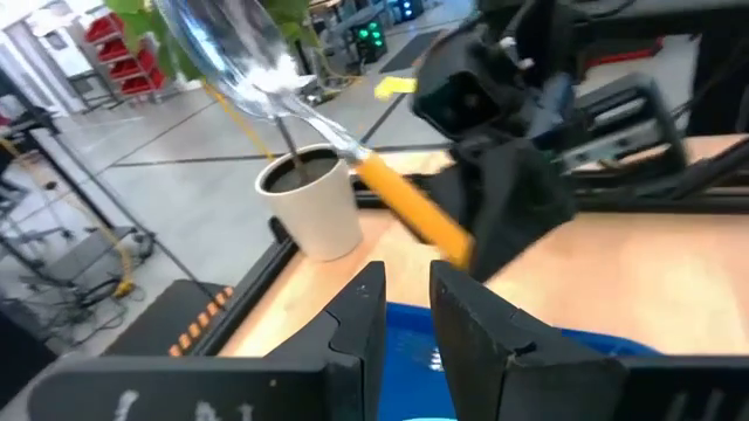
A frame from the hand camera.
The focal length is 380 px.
the orange handle seen at 399,193 length ... 72 mm
width (the orange handle seen at 399,193) ... 15 mm
distance from the orange handle seen at 399,193 to the tray seen at 414,395 ... 259 mm
the tray seen at 414,395 camera distance ... 360 mm
